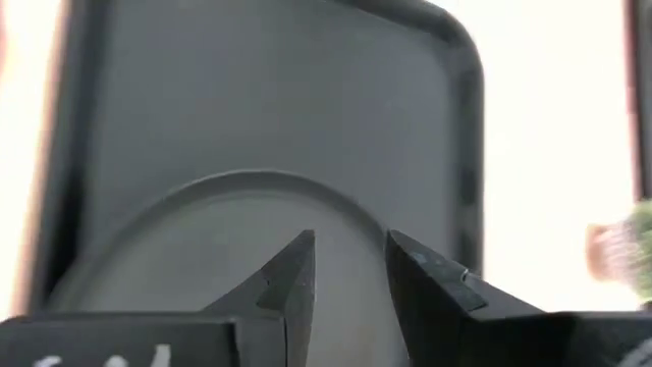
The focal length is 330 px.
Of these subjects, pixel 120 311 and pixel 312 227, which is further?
pixel 312 227

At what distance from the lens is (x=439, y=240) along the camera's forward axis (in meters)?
0.32

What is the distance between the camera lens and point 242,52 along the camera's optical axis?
0.26 m

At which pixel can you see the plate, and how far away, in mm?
(235, 218), 243 mm

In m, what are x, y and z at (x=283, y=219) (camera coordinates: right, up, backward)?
(-0.031, -0.027, -0.258)

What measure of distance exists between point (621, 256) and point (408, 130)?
0.971ft

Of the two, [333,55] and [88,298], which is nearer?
[88,298]

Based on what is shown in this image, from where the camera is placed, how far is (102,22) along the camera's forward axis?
0.709 feet

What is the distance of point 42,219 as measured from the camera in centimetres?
19.3

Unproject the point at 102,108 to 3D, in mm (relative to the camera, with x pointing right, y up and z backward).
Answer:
(-145, 50, -213)

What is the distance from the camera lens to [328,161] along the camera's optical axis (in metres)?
0.28

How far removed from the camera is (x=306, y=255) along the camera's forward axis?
0.08m

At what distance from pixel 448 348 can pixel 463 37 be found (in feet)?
1.14

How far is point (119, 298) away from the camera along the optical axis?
0.682ft

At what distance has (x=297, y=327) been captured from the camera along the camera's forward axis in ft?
0.23

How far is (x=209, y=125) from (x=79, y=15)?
0.10 meters

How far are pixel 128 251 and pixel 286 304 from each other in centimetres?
19.5

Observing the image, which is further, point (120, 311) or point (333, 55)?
point (333, 55)
